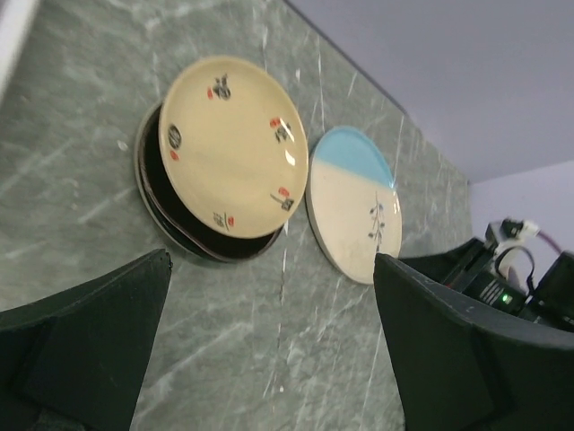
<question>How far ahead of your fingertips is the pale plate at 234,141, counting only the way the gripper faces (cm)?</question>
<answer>16.8 centimeters</answer>
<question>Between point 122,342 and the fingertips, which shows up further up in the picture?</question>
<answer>The fingertips</answer>
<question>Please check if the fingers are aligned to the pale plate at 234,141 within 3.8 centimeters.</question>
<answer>No</answer>
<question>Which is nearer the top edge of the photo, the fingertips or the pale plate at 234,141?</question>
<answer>The pale plate at 234,141</answer>
